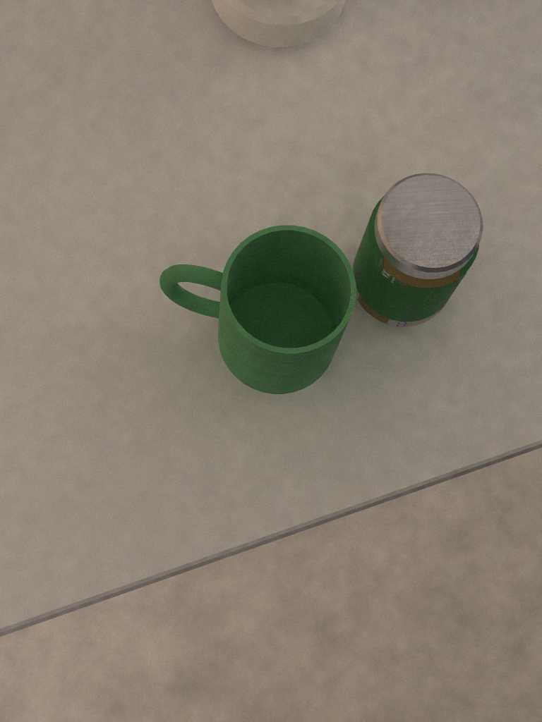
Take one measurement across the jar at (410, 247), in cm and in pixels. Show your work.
Physical span ≈ 6.1 cm
Edge pixels: (365, 230), (467, 270)
Span in the image = √((467 − 365)² + (270 − 230)²) = 110 px
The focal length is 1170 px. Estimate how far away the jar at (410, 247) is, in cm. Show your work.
Depth = focal length × physical span / span in the image = 1170 × 6.1 / 110 = 64.9 cm
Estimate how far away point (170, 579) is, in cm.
158.7
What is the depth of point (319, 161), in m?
0.75
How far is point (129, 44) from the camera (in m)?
0.76
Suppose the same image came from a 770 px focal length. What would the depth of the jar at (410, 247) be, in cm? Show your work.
Depth = focal length × physical span / span in the image = 770 × 6.1 / 110 = 42.7 cm
